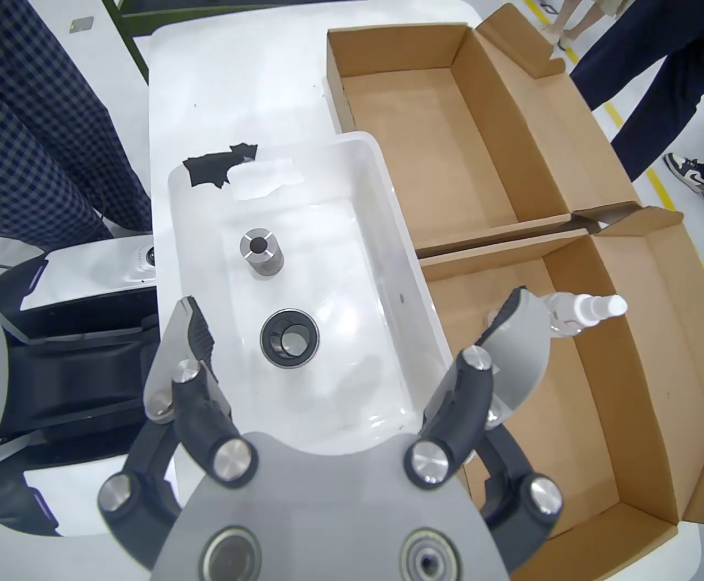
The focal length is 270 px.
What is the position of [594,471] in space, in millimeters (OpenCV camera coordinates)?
(295, 221, 268)

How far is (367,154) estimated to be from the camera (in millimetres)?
257

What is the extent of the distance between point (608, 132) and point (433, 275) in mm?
1816

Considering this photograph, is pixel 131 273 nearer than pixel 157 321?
Yes

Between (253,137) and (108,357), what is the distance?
56.4 cm

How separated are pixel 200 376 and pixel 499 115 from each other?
439 mm

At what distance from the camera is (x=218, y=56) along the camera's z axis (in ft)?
1.276

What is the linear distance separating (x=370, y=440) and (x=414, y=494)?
24.9 cm

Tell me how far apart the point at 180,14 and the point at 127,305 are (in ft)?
2.400

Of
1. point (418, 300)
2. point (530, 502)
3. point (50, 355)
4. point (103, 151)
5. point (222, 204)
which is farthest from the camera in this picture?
point (103, 151)

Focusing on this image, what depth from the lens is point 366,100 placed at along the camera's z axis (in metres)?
0.374

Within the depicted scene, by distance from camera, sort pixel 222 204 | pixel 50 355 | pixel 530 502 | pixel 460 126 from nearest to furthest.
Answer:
pixel 530 502 < pixel 222 204 < pixel 460 126 < pixel 50 355

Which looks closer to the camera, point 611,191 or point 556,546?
point 556,546

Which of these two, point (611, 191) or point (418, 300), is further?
point (611, 191)

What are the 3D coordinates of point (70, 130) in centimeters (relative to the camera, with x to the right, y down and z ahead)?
(-60.0, -33.4, 53.5)

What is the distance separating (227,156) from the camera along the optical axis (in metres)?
0.232

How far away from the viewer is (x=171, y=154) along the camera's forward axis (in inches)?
13.47

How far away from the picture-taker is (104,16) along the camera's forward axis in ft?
3.807

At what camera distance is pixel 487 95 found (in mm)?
344

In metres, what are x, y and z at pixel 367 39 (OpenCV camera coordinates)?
(0.036, -0.325, 0.335)

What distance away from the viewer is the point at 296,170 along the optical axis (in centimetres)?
26.8

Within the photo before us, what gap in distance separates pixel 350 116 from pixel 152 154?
0.267m

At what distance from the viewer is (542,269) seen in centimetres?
32.4
